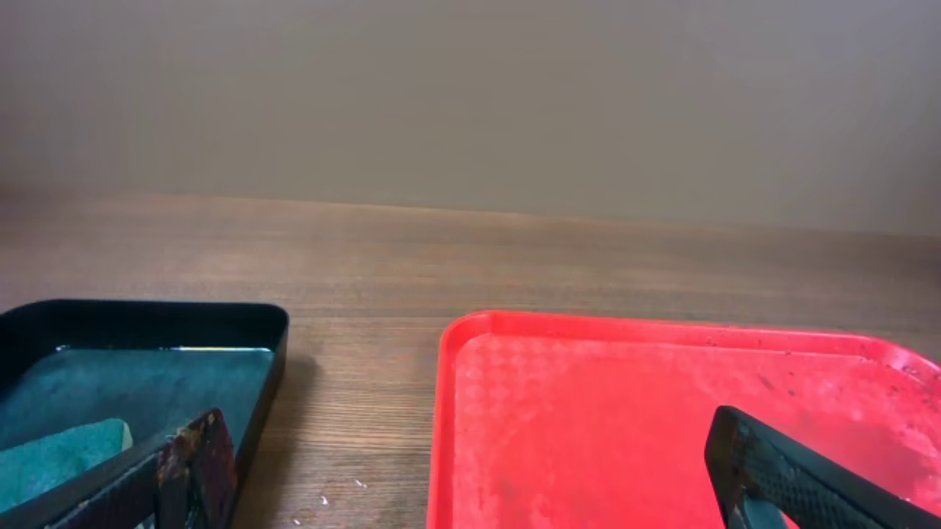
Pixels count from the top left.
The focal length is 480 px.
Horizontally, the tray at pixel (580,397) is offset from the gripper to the right.
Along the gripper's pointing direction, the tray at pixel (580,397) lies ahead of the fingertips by 8 in.
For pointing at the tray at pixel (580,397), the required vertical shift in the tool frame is down.
